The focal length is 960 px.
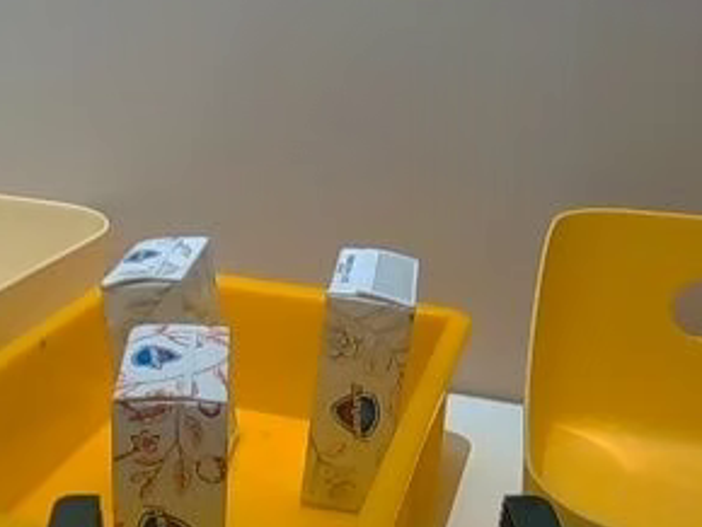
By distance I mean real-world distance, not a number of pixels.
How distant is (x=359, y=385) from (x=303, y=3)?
0.719ft

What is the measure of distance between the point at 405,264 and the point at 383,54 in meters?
0.137

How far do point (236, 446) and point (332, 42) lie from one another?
21.3 centimetres

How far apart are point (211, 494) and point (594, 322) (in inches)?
10.01

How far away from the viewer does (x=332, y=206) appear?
52.9cm

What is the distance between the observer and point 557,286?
450mm

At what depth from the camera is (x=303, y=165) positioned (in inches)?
20.73

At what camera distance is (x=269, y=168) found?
532mm

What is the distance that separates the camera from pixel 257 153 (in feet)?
1.744

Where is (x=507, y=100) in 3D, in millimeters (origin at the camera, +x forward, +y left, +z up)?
(489, -76, 80)

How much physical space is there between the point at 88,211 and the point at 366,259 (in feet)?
0.721

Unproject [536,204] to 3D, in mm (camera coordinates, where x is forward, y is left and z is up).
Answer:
(500, -92, 29)

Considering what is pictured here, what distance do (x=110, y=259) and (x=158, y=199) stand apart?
0.054 metres

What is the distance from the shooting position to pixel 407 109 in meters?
0.503

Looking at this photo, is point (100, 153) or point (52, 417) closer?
point (52, 417)

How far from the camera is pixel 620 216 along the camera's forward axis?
46.4cm

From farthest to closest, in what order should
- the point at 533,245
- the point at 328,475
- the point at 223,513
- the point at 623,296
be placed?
the point at 533,245, the point at 623,296, the point at 328,475, the point at 223,513

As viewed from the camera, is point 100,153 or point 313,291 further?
point 100,153

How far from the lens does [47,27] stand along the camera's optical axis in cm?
54.3

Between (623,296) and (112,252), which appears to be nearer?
(623,296)

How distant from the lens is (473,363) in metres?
0.533

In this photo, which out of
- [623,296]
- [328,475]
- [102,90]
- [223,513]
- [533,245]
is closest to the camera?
[223,513]

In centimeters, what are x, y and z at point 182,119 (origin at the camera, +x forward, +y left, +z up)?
(53.7, 9.6, 8.1)
